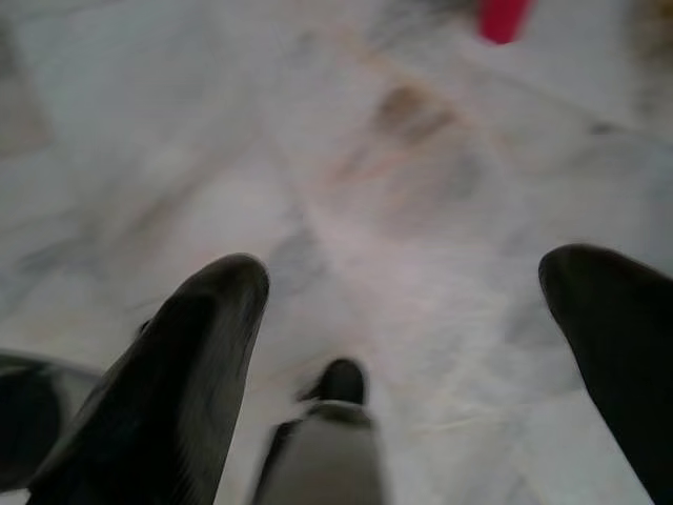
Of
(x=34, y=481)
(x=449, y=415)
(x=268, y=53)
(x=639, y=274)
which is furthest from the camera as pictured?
(x=268, y=53)

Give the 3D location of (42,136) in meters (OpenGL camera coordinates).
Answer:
(-0.577, 0.223, -0.825)

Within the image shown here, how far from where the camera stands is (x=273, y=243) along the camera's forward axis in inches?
26.70

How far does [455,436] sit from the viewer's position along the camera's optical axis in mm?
625

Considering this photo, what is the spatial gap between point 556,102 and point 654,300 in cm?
88.0

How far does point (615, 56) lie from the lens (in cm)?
83.1

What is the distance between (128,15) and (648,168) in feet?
3.448

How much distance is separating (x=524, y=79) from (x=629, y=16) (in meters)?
0.260

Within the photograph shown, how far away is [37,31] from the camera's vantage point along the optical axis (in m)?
0.836

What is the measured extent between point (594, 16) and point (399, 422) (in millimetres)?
851

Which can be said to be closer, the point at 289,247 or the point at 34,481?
the point at 34,481

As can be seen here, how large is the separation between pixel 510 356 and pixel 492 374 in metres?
0.038

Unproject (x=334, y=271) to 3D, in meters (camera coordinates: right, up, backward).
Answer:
(-0.005, -0.034, -0.659)

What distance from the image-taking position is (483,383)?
63.0 centimetres

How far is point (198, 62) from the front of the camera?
0.815 m

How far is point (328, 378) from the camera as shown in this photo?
2.029 ft

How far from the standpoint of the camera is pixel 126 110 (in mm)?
820

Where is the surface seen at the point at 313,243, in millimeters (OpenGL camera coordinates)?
(-38, 10, -668)

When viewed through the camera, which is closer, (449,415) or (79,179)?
(449,415)

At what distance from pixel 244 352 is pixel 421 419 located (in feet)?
1.976

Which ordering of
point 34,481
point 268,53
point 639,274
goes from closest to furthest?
point 34,481 → point 639,274 → point 268,53

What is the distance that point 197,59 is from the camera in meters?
0.815

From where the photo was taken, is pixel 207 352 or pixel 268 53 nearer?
pixel 207 352
